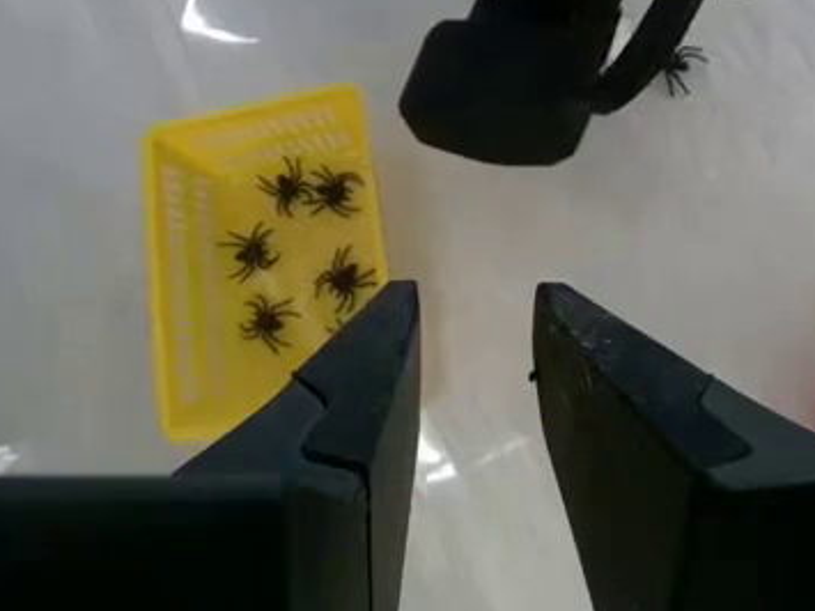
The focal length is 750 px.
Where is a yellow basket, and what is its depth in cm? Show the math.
Pixel: (214, 155)
Edge pixels: (152, 278), (382, 249)
Apparent span = √((382 − 152)² + (278 − 249)²) = 232 px
Real span ≈ 11.3 cm
Distance = focal length × real span / apparent span = 750 × 11.3 / 232 = 36.5 cm
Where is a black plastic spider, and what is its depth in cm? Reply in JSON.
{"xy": [251, 246], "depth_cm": 40.1}
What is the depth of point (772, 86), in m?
0.373
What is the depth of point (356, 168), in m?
0.397
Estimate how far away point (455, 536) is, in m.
0.354
